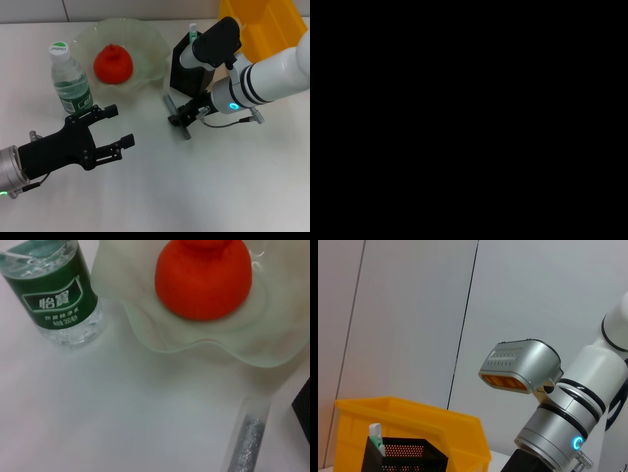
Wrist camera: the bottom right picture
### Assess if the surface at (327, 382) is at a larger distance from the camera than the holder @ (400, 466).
Yes

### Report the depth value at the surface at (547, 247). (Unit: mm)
Close to 893 millimetres.

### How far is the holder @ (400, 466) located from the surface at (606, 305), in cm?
Around 67.4 centimetres, point to point.

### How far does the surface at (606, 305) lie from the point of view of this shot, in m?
The camera is 0.839 metres from the surface at (606, 305).

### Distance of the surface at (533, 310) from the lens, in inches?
Close to 35.2 inches.

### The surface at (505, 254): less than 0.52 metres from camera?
No

